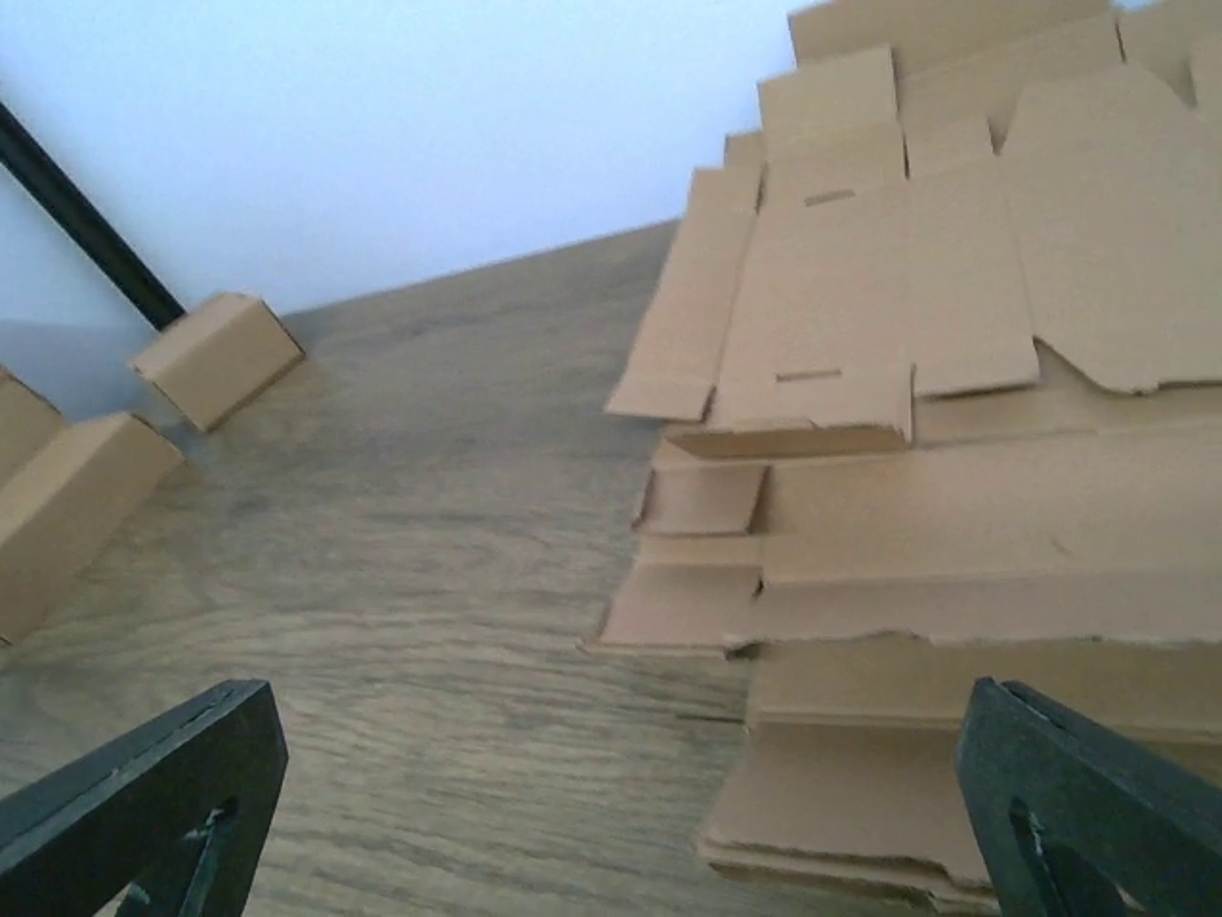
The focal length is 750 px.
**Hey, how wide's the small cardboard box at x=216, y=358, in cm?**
10.7

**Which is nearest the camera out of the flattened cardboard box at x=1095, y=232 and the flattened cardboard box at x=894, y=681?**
flattened cardboard box at x=894, y=681

